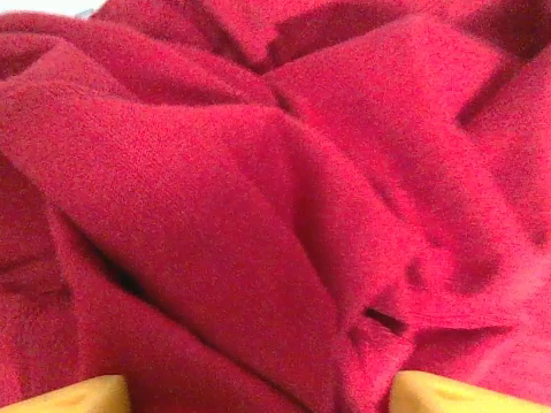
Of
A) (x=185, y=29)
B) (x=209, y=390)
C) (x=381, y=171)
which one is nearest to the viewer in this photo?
(x=209, y=390)

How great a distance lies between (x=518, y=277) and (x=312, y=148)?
6.9 centimetres

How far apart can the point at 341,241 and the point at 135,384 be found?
66 mm

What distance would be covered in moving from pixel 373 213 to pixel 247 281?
49mm

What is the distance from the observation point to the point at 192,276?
88mm

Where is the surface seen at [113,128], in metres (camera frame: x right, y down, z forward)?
(-0.033, -0.016, 0.089)

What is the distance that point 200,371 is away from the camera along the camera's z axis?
0.277 feet

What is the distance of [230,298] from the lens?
90 mm

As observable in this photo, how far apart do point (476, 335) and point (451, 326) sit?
0.010m

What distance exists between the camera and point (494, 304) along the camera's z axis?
134mm

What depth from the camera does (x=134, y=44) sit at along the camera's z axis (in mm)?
130

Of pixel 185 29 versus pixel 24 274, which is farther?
pixel 185 29

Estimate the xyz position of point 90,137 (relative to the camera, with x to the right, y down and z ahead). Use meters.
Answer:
(-0.037, -0.014, 0.088)

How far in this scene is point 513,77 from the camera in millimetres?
159

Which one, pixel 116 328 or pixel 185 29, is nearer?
pixel 116 328

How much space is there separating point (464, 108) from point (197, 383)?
12.8cm

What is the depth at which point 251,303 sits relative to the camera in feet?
0.300

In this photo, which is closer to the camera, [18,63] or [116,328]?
[116,328]

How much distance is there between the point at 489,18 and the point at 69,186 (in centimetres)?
17.3

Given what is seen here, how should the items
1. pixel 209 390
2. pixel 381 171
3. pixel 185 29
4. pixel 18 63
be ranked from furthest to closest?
pixel 185 29 > pixel 381 171 > pixel 18 63 > pixel 209 390

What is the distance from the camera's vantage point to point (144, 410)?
0.086 metres

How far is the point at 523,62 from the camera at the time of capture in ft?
0.536

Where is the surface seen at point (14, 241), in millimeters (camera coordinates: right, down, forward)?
(-69, 9, 114)
